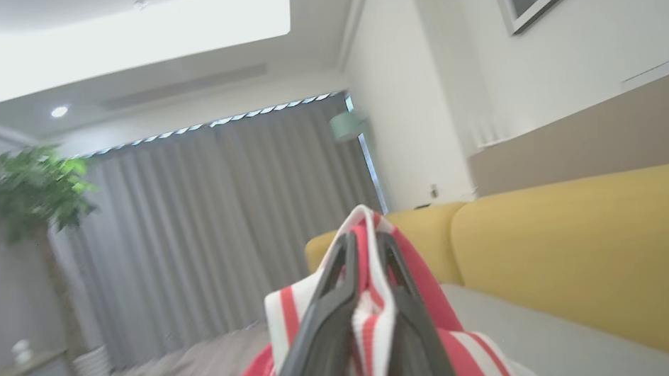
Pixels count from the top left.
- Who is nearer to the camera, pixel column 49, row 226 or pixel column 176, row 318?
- pixel column 49, row 226
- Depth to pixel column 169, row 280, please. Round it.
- 11 ft
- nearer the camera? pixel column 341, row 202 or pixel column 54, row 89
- pixel column 54, row 89
